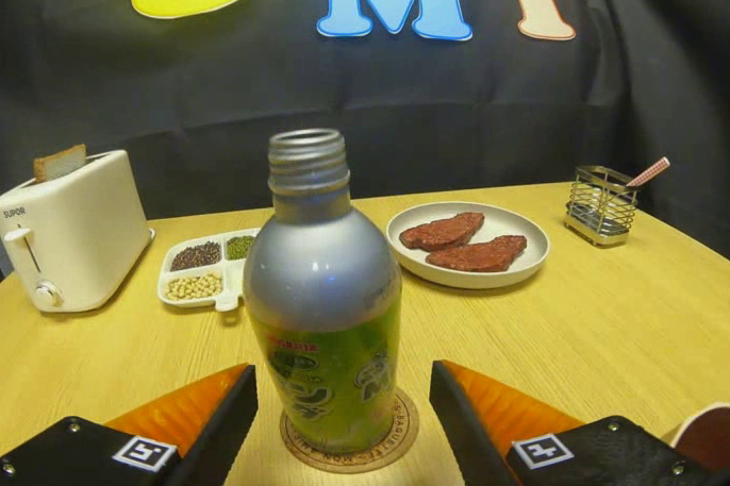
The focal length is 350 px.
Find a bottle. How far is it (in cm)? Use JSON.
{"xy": [325, 304], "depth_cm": 10.6}
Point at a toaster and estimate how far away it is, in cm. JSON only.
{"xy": [72, 228], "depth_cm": 26.3}
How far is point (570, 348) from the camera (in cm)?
23.7
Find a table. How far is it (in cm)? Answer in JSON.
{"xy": [612, 336], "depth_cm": 23.8}
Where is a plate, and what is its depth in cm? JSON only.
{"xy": [462, 279], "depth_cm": 31.8}
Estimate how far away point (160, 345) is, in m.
0.269
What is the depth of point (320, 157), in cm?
10.2
